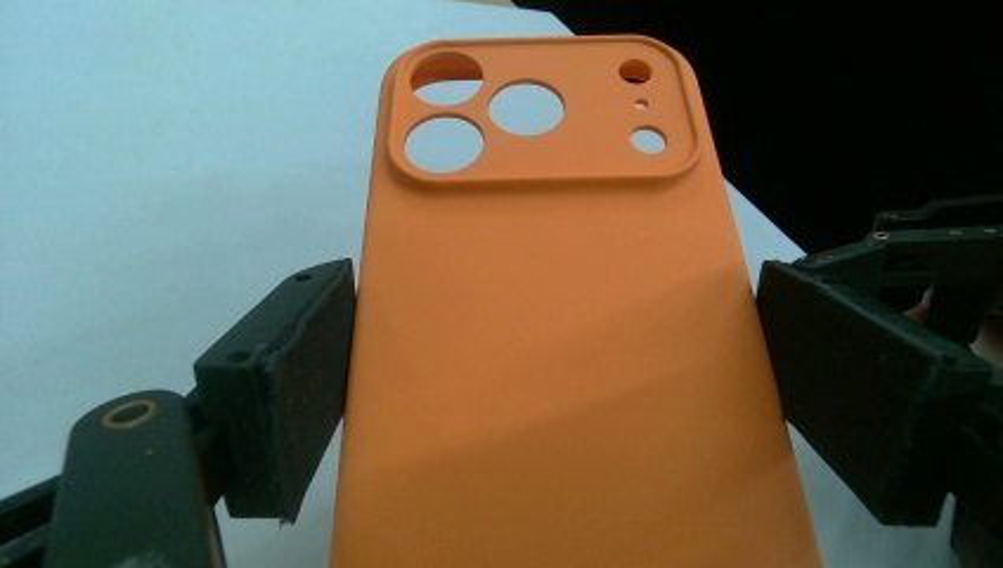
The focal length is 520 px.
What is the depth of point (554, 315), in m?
0.08
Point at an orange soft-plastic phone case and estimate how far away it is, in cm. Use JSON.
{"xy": [566, 431], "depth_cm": 7.5}
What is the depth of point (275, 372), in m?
0.06
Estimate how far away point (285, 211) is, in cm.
21.4
